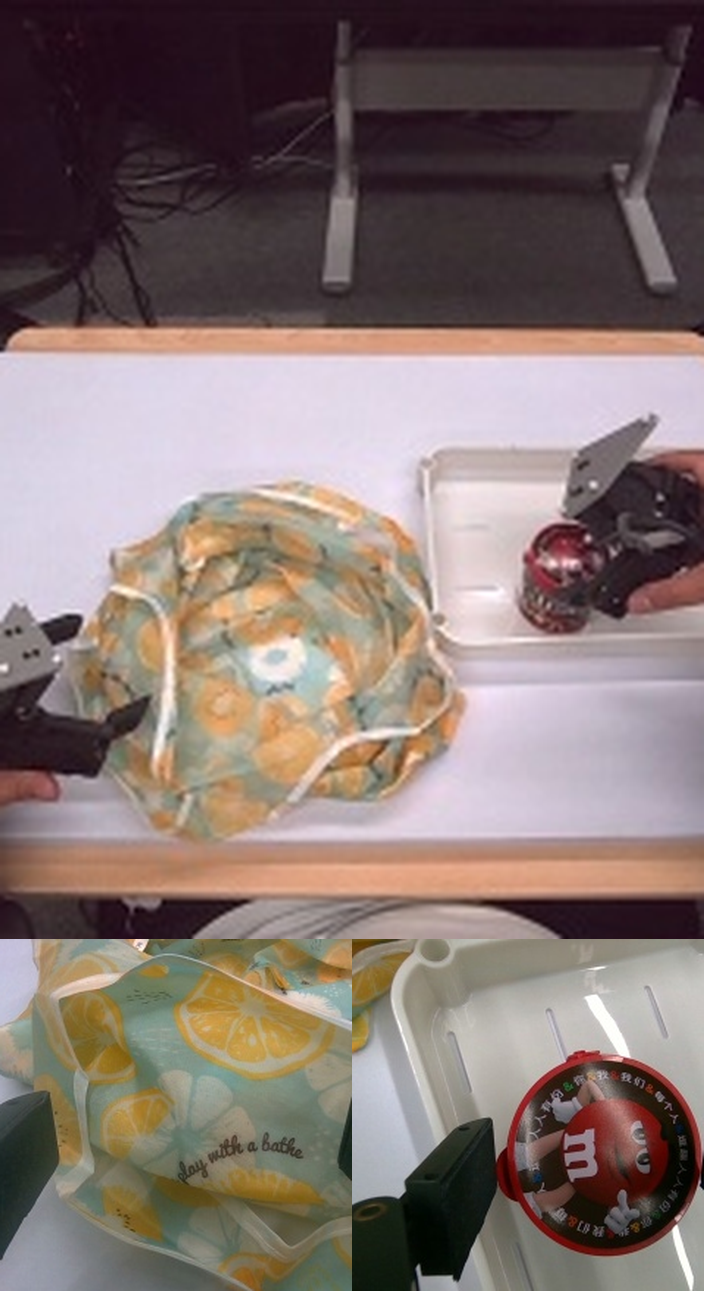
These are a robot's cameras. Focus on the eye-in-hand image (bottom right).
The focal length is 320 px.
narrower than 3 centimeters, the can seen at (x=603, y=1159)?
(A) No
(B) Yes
(A)
